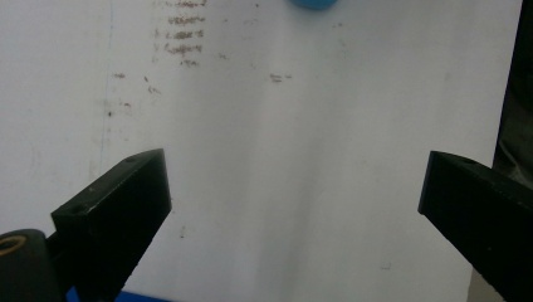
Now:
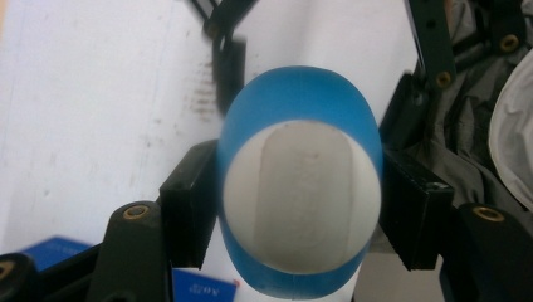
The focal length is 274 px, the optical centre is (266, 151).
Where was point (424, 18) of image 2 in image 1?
moved
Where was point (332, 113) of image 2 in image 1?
moved
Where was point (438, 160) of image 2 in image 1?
out of view
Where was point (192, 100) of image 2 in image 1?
[168, 34]
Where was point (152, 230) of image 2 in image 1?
on the gripper
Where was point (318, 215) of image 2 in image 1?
moved
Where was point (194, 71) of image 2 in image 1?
out of view
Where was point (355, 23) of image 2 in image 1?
out of view
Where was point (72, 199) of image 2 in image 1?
[10, 209]
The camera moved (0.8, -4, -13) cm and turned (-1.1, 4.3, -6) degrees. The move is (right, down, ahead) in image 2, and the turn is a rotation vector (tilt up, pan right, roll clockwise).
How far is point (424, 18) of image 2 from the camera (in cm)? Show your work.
In image 1: it moved, so can't triangulate
Depth by eye ~ 10.8 cm
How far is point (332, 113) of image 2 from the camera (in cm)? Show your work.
In image 1: it moved, so can't triangulate
Depth by eye ~ 7.5 cm
